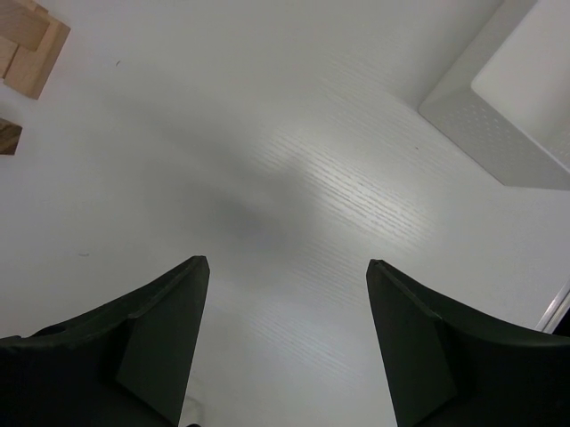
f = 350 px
1. Tell me if the white box near (503, 99) is further right than the fingers.
yes
2. What distance along the pointing axis separates the jaws from the white box near (503, 99)? I need it in centimetres. Answer in a sentence.
In the pointing direction, the distance still to close between the jaws and the white box near (503, 99) is 21.7 centimetres.
